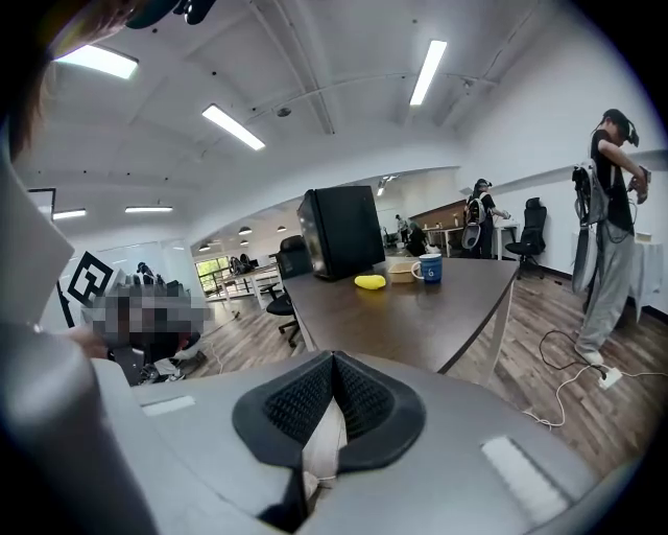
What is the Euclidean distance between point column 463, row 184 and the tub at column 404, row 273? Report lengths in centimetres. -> 432.6
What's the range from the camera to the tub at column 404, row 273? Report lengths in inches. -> 23.3
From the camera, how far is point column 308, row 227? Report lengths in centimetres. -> 95.4
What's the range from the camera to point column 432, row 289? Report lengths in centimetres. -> 46.2
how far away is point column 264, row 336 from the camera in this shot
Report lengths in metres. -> 1.975
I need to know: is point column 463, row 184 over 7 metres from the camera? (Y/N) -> N.
